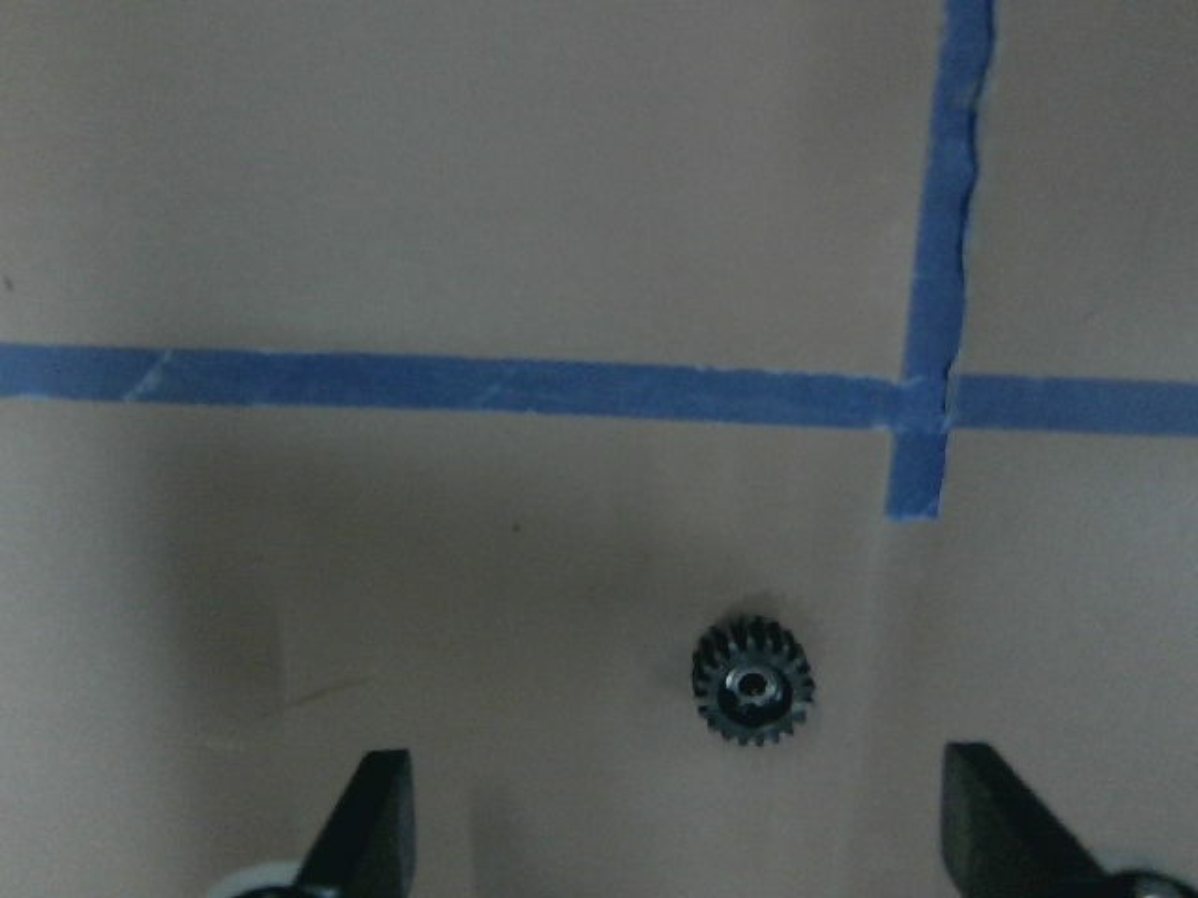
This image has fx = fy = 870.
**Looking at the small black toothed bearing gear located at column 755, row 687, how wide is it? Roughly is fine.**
0.02 metres

